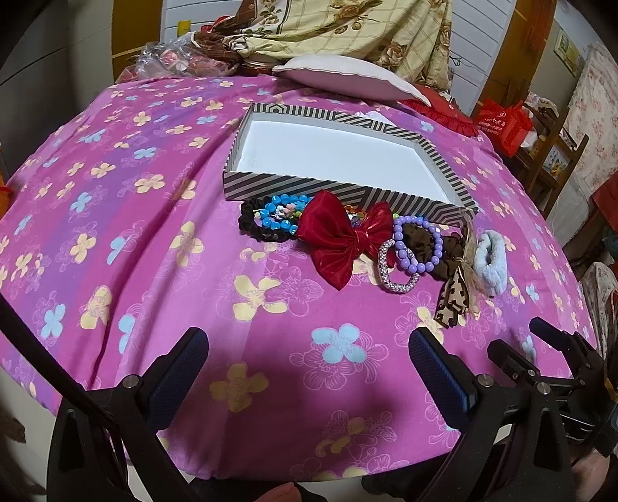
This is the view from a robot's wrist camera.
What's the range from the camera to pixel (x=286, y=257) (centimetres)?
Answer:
Its depth is about 21.1 cm.
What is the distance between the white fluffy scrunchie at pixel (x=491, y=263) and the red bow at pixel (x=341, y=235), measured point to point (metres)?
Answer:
They're about 0.173 m apart.
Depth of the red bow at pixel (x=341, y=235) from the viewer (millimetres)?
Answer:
Depth: 206 mm.
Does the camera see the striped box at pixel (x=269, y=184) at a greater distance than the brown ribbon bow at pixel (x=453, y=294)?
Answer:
Yes
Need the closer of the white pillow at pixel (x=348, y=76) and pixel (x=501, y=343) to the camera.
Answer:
Pixel (x=501, y=343), by the look of it.
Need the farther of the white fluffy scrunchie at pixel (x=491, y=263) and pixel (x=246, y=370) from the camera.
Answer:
Looks like the white fluffy scrunchie at pixel (x=491, y=263).
